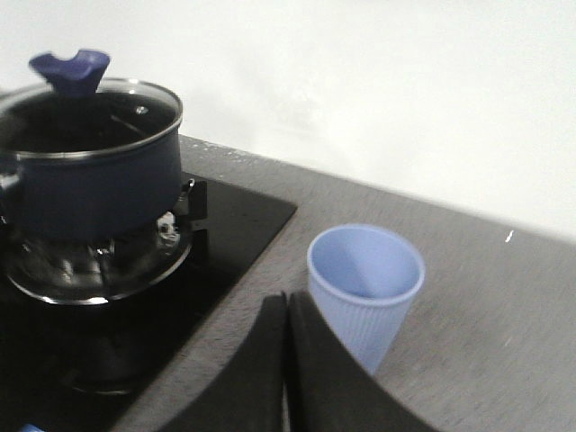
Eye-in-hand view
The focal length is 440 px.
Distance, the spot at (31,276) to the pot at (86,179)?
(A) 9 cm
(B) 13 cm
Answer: (B) 13 cm
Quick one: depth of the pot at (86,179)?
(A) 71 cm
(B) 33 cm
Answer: (B) 33 cm
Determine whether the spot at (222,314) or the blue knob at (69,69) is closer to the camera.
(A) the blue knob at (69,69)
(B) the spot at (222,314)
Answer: (A) the blue knob at (69,69)
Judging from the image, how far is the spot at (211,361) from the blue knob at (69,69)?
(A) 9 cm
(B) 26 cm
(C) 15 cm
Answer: (B) 26 cm
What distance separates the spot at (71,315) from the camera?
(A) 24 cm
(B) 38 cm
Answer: (B) 38 cm
